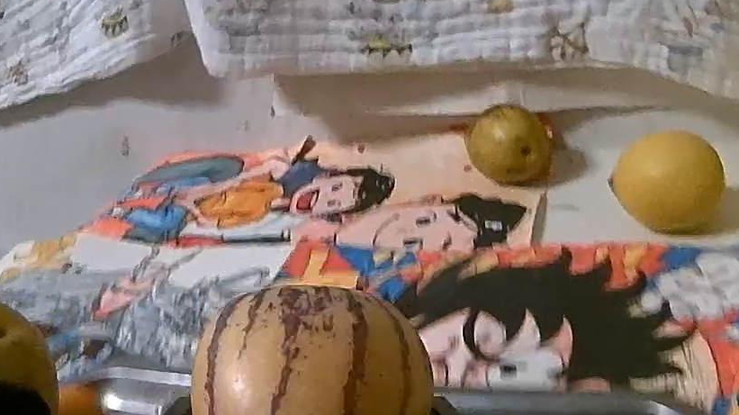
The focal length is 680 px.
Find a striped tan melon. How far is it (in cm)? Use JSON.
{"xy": [311, 392], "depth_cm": 11.3}
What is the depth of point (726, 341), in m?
0.242
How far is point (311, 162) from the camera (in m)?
0.548
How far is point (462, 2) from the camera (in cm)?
42.4
